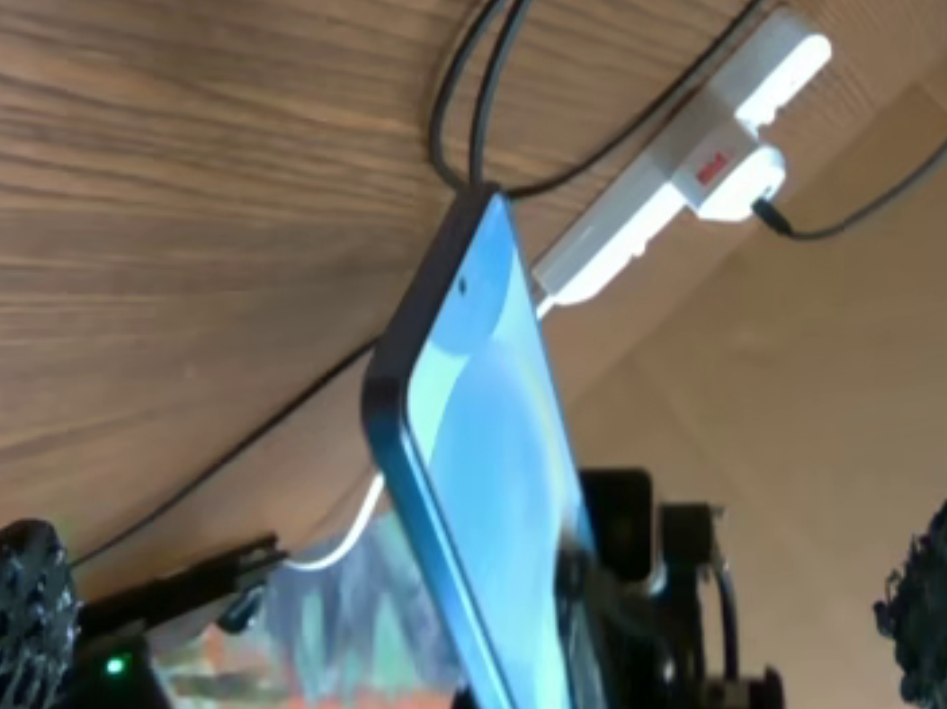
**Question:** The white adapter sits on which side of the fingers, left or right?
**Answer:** right

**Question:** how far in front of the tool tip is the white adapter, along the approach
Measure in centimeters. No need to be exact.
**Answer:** approx. 35 centimetres

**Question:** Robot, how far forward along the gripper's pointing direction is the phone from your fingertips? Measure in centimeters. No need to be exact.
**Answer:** approx. 6 centimetres

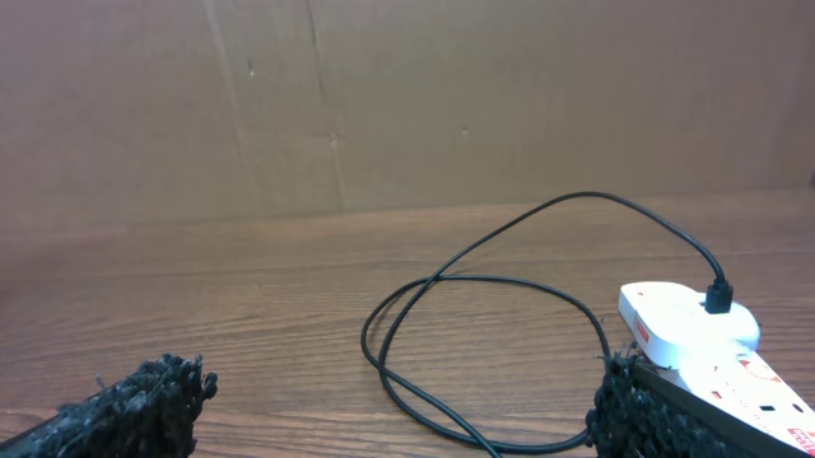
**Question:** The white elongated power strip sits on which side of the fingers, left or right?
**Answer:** right

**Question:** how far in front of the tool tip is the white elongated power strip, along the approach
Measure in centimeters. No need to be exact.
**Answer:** approx. 14 centimetres

